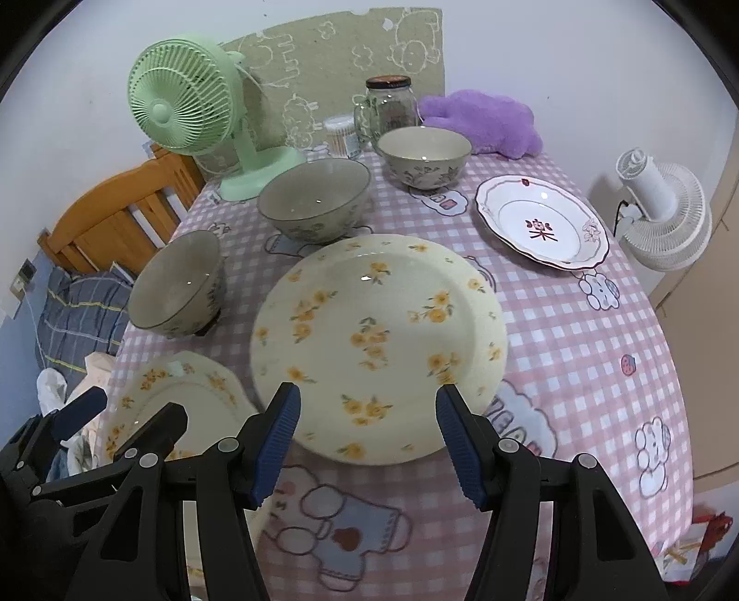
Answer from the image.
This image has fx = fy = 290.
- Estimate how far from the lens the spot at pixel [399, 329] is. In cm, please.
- 25 cm
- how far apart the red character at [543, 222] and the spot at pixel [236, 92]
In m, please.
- 0.43 m
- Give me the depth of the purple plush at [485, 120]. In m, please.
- 0.37 m
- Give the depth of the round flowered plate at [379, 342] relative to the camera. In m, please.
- 0.24 m
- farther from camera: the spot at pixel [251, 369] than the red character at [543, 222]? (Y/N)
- N
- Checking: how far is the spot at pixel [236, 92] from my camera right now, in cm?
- 25 cm
